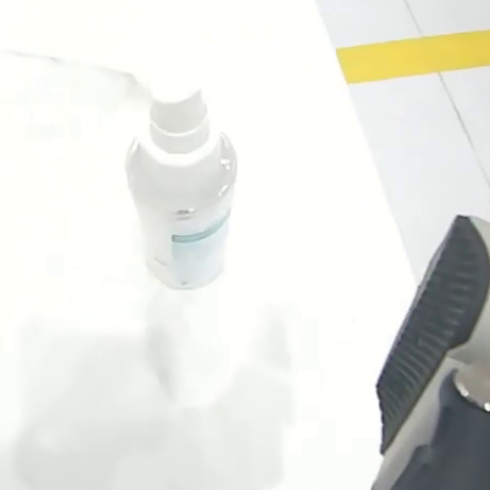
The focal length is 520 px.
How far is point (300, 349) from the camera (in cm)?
24.4
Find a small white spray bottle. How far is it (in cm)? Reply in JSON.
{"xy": [181, 166], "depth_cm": 15.8}
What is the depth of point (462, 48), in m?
1.067
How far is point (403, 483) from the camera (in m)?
0.068
